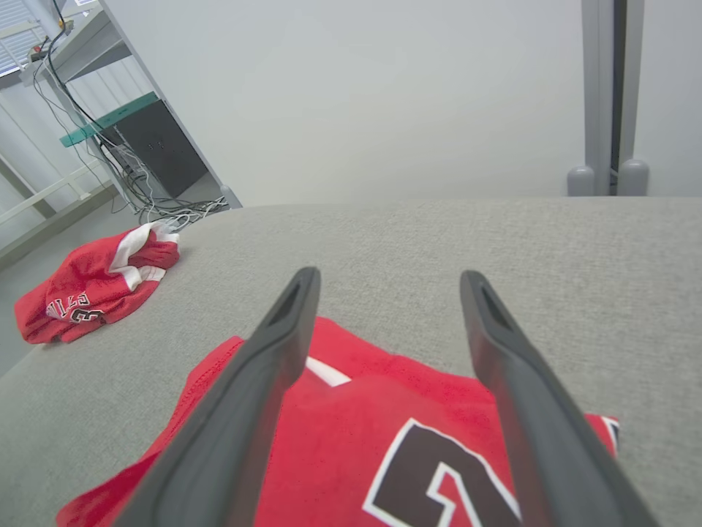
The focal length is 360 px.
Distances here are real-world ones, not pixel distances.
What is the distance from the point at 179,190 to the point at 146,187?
0.541 ft

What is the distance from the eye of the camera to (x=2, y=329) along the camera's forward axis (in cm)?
167.7

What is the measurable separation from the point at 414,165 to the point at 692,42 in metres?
0.43

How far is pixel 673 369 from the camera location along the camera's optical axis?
148mm

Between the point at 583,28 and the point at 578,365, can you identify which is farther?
the point at 583,28

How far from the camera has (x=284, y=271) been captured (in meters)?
0.35

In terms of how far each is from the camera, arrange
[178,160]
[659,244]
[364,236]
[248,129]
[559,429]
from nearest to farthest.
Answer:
1. [559,429]
2. [659,244]
3. [364,236]
4. [248,129]
5. [178,160]

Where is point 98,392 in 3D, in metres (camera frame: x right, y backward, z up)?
(-0.219, -0.328, -0.112)

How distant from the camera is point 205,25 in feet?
2.42

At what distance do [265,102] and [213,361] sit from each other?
0.71 meters

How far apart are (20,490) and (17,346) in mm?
1575

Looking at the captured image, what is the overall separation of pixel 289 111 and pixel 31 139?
2.61 meters

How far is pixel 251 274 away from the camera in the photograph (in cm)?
37.5

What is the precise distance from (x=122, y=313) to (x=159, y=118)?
6.358ft

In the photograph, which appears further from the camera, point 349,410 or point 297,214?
point 297,214

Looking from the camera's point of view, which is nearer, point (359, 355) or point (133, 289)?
point (359, 355)

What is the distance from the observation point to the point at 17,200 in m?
2.50

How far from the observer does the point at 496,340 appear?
0.255 ft

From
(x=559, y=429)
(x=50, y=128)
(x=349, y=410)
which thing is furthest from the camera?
(x=50, y=128)

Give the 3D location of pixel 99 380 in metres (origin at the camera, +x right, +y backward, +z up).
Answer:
(-0.226, -0.341, -0.106)

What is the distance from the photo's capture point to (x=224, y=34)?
72.6 cm

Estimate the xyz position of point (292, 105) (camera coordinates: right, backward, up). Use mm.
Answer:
(-122, -757, 331)

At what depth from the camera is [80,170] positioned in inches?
105.12
